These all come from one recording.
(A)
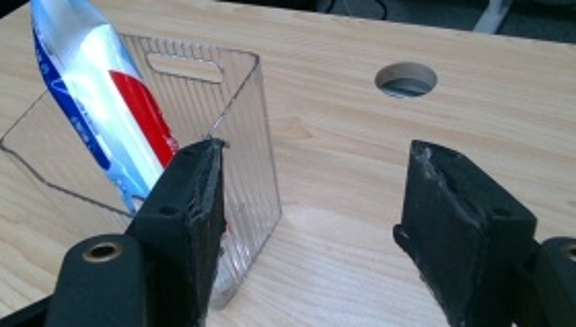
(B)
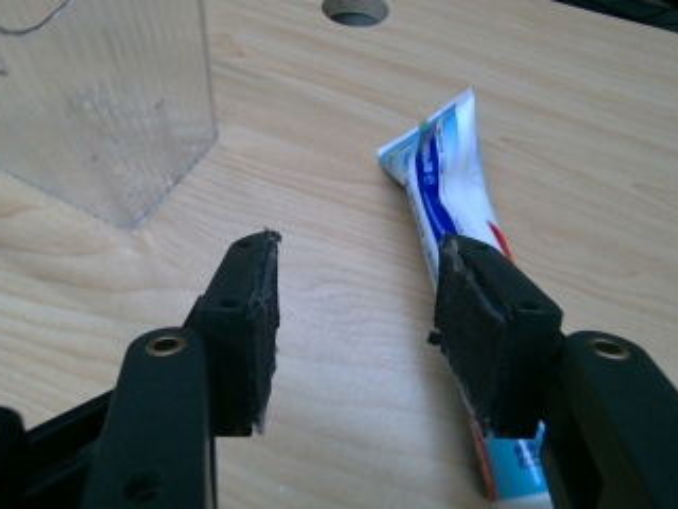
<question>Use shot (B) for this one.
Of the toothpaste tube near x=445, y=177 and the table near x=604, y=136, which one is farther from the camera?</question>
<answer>table</answer>
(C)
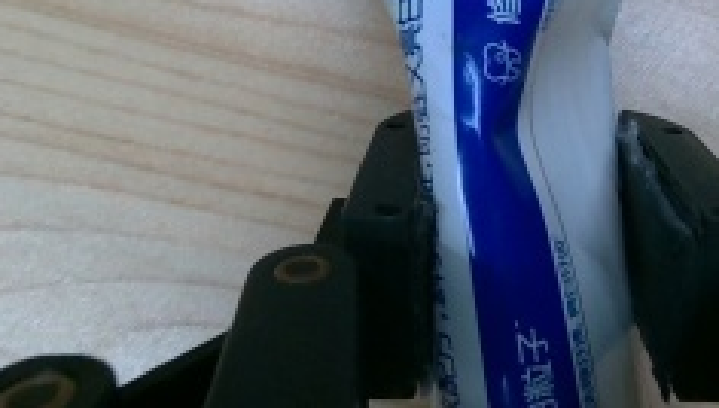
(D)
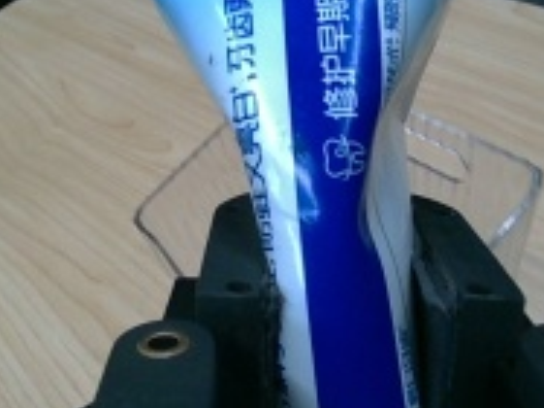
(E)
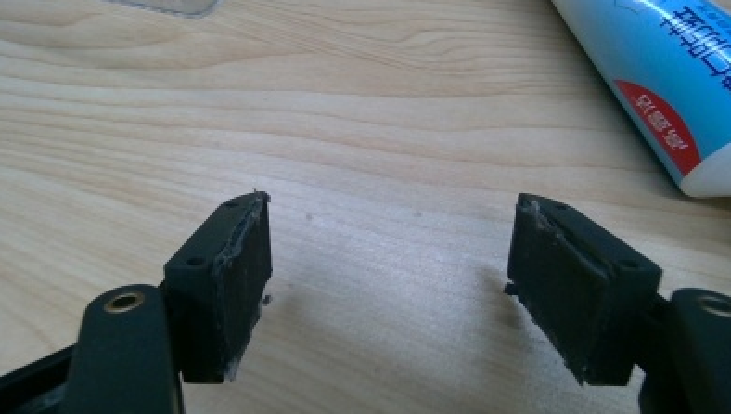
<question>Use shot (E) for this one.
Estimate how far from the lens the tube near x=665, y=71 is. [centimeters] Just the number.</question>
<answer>11.2</answer>
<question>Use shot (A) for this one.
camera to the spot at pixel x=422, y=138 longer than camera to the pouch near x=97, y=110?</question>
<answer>Yep.</answer>
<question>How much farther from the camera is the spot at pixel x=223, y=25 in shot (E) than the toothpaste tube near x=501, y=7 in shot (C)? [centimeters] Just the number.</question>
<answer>10.2</answer>
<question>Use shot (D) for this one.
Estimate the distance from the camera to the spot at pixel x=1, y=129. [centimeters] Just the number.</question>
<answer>46.1</answer>
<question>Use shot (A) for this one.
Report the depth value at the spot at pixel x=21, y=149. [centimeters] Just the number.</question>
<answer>22.3</answer>
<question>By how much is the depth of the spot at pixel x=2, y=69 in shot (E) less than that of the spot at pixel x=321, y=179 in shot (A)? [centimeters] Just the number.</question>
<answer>14.1</answer>
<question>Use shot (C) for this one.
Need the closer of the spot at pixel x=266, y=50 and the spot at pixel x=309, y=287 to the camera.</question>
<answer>spot at pixel x=309, y=287</answer>
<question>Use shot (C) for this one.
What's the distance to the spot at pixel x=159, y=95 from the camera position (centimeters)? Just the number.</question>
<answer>11.5</answer>
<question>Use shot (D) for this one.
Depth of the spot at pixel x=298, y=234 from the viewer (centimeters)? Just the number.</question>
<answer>7.9</answer>
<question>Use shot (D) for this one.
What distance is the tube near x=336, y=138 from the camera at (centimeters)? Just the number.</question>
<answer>7.8</answer>
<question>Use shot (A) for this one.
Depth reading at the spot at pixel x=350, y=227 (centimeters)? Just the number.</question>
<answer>28.0</answer>
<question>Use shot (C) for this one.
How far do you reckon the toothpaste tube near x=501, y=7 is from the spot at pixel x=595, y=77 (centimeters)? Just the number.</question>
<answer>1.8</answer>
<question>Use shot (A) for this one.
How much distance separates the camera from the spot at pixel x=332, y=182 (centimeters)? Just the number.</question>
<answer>30.6</answer>
